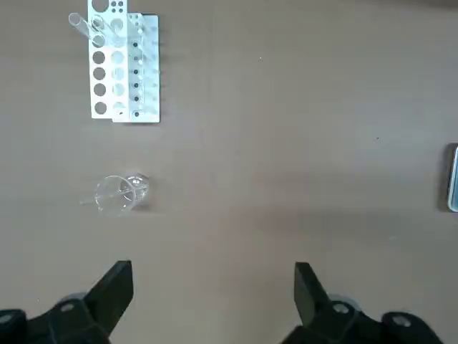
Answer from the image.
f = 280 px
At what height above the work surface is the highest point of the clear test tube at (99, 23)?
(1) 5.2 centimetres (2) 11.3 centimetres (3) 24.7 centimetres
(2)
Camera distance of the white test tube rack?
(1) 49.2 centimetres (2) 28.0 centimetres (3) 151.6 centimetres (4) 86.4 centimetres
(1)
